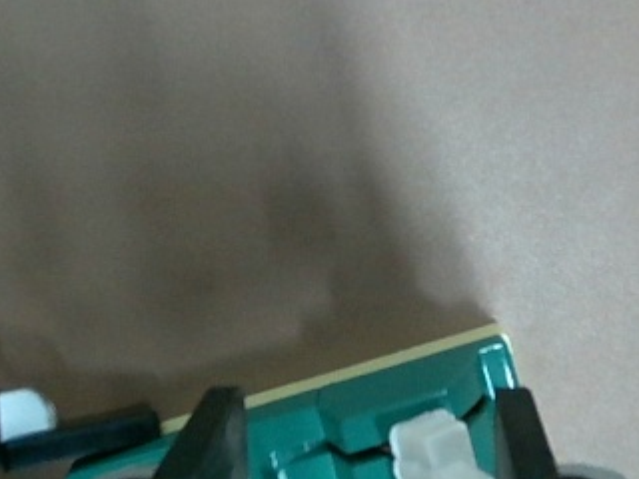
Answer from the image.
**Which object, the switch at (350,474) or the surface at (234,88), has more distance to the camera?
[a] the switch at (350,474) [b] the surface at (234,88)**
[b] the surface at (234,88)

